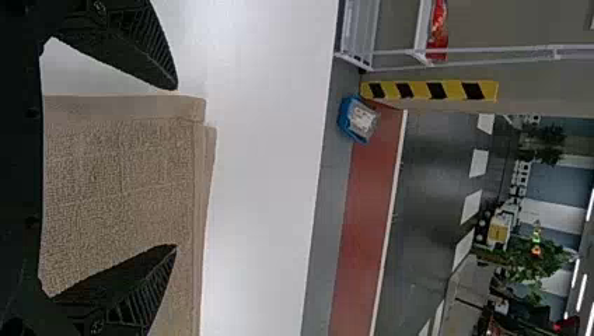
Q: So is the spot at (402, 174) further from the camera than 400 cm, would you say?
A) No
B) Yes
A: A
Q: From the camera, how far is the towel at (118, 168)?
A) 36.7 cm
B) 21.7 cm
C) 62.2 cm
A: B
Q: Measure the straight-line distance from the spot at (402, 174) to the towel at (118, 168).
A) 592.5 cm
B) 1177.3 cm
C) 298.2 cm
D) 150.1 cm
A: C
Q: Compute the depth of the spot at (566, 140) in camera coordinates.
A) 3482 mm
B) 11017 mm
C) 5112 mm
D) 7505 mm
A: B
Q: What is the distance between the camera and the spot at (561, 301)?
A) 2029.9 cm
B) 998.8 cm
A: B
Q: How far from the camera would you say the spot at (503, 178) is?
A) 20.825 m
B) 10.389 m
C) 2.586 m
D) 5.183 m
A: B
